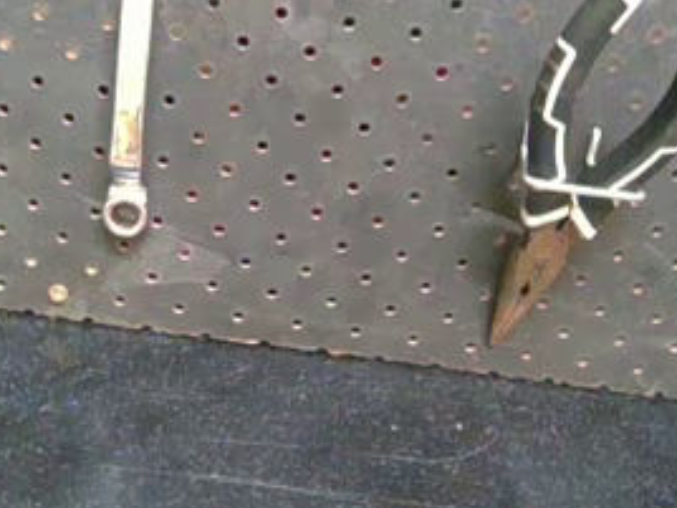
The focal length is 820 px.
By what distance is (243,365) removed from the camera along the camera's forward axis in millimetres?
349

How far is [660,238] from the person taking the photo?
35.4 centimetres

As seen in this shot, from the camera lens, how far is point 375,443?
0.33 metres

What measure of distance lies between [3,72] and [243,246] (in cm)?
11.7

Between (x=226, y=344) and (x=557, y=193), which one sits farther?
(x=226, y=344)

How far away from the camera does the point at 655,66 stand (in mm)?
323

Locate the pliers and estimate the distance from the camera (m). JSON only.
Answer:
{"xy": [551, 122], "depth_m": 0.288}

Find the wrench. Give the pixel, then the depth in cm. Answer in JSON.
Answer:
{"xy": [135, 6], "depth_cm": 29.5}

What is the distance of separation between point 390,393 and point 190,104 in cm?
14.6

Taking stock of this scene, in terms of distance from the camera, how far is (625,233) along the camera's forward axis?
13.84 inches

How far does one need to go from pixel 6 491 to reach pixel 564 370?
24.0 cm

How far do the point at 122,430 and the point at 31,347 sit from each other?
6.1cm

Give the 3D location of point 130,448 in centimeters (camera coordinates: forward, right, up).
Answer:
(29.8, -7.7, -7.2)

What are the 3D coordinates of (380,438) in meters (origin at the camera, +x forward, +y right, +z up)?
(0.328, 0.016, -0.073)

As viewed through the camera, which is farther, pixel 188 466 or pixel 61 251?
pixel 61 251

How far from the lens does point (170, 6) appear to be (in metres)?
0.30

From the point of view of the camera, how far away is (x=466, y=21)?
0.31 metres

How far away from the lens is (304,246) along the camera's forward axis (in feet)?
1.13

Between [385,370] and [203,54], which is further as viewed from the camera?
[385,370]
